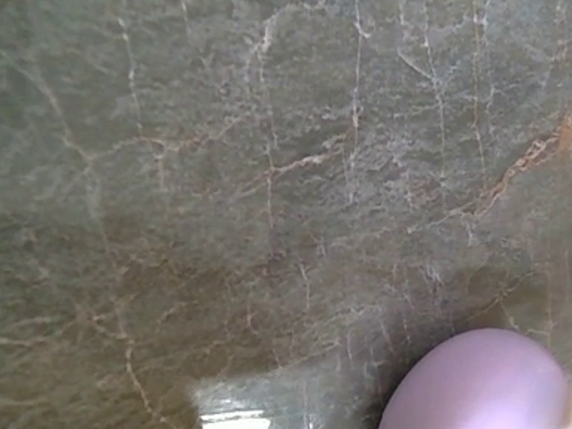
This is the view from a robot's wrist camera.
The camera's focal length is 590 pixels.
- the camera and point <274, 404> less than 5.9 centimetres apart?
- No
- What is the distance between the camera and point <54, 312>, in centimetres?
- 7.9 centimetres
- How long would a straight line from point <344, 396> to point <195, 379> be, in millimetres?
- 32 millimetres
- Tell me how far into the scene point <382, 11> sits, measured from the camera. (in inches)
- 3.8 inches
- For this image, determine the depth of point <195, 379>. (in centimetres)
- 9.2 centimetres
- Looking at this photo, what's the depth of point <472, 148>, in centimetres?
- 11.3 centimetres
